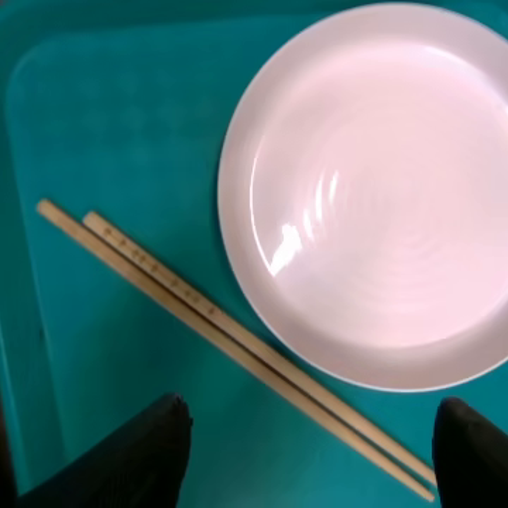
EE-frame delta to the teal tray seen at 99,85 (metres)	left 0.100 / up 0.050 / forward 0.157
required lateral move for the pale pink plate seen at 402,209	right
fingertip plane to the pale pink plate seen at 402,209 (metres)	0.151
